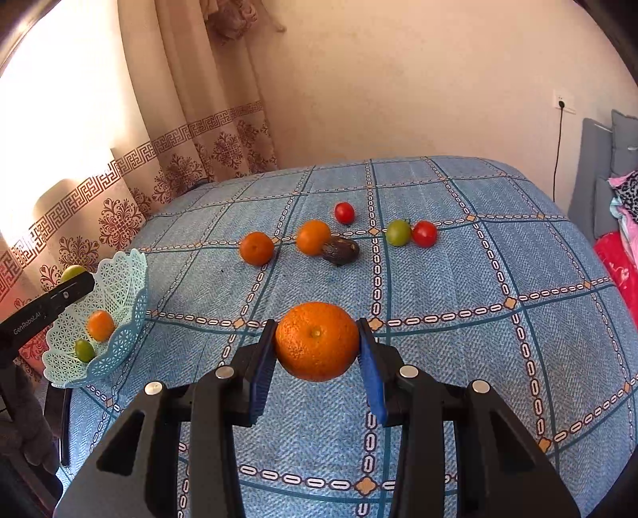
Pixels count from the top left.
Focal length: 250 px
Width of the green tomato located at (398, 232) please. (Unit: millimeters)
about 28 millimeters
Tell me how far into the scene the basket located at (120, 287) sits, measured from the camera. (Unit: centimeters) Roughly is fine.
about 27 centimeters
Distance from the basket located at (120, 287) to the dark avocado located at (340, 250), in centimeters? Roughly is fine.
about 31 centimeters
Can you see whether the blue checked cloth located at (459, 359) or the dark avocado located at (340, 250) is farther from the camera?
the dark avocado
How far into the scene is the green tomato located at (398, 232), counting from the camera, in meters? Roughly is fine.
about 0.25 meters
